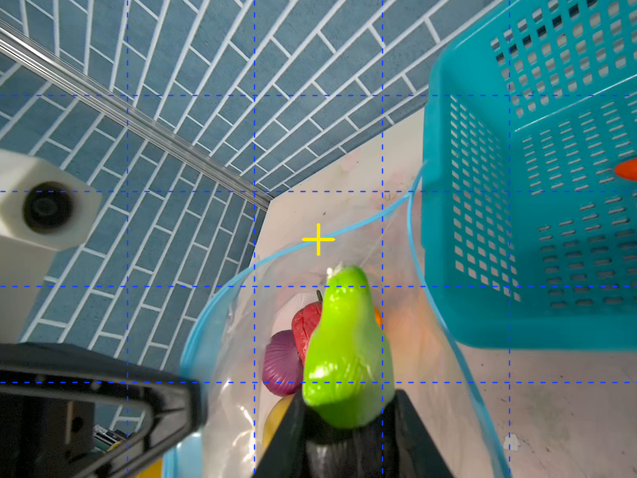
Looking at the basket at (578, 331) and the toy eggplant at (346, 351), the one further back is the basket.
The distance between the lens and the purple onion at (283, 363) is 13 in.
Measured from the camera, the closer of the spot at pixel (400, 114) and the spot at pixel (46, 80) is the spot at pixel (400, 114).
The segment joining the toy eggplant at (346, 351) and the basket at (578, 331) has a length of 4 in.
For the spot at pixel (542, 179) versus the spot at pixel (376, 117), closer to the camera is the spot at pixel (542, 179).
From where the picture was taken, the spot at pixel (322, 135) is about 22 in away.
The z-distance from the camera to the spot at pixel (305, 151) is 24 in.
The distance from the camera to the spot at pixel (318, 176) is 24 in.
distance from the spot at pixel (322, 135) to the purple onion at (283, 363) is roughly 16 in
